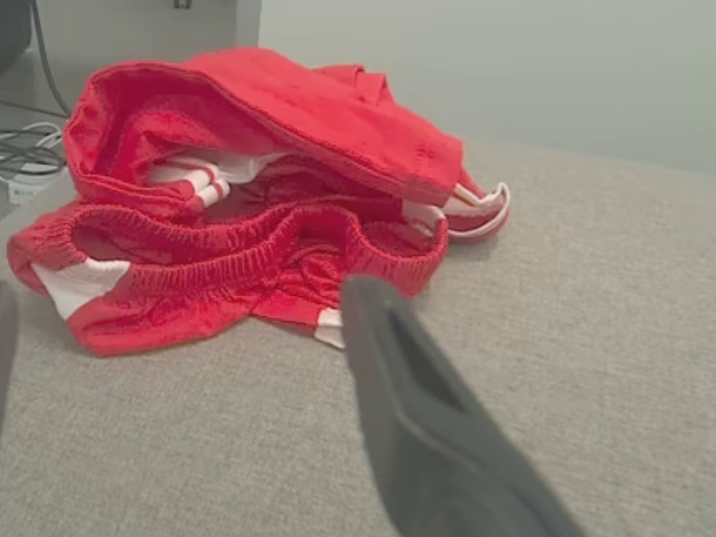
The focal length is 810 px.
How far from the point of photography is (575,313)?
0.388 m

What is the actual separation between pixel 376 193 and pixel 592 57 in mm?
575

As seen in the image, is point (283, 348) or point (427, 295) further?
point (427, 295)

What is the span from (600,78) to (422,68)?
0.177 m

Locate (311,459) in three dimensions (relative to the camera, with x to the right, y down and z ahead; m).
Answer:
(-0.017, 0.068, 0.296)

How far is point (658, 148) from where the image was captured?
35.52 inches

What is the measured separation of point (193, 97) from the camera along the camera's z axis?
0.348 metres

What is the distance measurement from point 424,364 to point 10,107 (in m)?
1.678

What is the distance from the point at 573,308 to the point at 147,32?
2.031 metres

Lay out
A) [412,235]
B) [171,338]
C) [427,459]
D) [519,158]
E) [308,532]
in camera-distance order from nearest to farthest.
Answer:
[427,459]
[308,532]
[171,338]
[412,235]
[519,158]

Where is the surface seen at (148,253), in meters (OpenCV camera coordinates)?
(-0.089, -0.006, 0.342)

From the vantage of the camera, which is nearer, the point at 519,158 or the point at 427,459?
the point at 427,459

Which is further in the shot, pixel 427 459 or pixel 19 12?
pixel 19 12

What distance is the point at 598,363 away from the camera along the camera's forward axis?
1.174ft

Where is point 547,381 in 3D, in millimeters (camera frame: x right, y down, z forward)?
(73, 45, 344)

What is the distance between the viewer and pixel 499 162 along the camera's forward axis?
550 mm

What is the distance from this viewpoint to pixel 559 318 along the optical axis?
382 millimetres

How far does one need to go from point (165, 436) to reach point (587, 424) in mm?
156

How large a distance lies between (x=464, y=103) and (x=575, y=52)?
4.76 inches

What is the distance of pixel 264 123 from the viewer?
1.134 ft

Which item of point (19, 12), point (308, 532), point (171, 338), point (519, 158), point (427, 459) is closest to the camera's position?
point (427, 459)

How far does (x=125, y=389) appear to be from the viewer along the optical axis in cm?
31.4

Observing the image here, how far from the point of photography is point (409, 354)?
94mm
